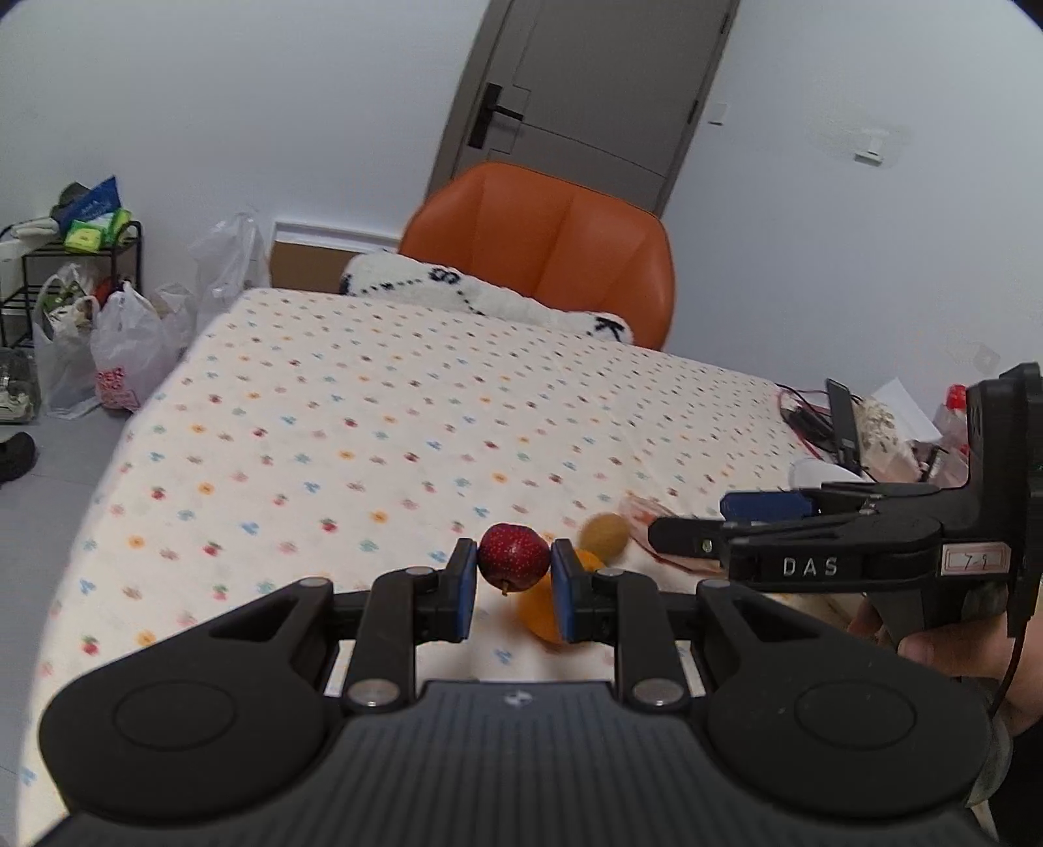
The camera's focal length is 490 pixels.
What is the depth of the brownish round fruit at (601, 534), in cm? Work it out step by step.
Real span ≈ 2.6 cm
Edges: (582, 526), (626, 546)
Span in pixels = √((626 − 582)² + (546 − 526)²) = 48 px
Distance from the camera = focal length × real span ÷ span in pixels = 490 × 2.6 ÷ 48 = 26.5 cm
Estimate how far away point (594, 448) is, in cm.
34.7
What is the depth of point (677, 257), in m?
1.645
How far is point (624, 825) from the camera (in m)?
0.037
